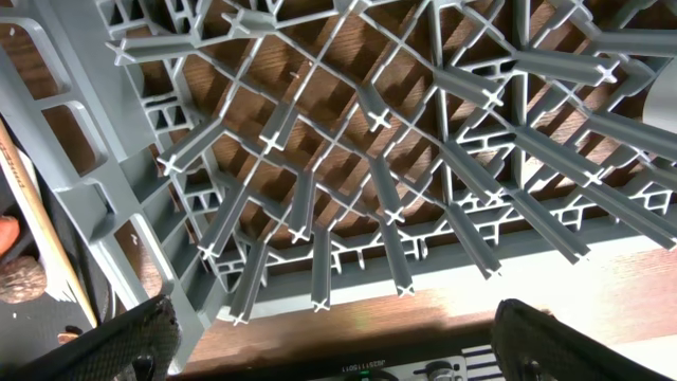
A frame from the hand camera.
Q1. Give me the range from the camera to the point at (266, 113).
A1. 25.3 cm

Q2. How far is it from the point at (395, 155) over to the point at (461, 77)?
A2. 8.6 cm

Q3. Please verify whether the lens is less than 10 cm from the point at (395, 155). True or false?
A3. false

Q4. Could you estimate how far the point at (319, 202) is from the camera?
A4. 28.6 cm

